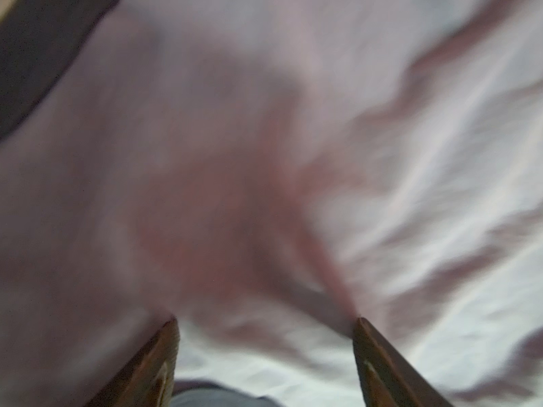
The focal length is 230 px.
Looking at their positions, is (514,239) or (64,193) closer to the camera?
(64,193)

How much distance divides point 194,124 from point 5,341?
107mm

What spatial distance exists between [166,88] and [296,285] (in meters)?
0.097

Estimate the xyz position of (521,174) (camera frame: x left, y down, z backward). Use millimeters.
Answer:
(-122, -14, -114)

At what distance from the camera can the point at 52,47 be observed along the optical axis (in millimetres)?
70

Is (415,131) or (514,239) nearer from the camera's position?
(415,131)

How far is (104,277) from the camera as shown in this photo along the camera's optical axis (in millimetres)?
90

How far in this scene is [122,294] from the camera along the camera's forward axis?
0.307 ft

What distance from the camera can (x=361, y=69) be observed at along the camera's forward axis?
8.9cm

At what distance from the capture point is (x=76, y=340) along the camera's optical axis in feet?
0.304

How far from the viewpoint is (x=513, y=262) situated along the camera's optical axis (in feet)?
0.408

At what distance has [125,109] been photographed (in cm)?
7.9

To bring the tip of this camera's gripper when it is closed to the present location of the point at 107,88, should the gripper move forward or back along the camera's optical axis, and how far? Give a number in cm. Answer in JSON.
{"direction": "back", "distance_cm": 1.9}

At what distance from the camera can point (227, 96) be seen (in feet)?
0.280

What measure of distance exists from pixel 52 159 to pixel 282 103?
85 millimetres

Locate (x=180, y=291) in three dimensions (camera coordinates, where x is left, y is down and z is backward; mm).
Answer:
(40, 36, -100)

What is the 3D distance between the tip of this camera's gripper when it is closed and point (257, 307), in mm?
16

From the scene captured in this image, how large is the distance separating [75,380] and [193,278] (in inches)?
2.53

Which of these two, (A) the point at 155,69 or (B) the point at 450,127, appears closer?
(A) the point at 155,69

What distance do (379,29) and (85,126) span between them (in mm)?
113

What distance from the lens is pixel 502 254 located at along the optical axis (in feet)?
0.392

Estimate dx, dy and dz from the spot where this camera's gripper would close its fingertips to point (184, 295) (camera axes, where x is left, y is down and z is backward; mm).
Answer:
(37, -11, -5)

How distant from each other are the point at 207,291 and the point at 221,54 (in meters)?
0.091

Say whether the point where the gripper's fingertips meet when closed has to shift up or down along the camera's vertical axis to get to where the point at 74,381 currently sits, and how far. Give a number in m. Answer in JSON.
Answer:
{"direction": "down", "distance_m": 0.022}

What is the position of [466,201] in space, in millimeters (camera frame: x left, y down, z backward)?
(-92, -1, -110)
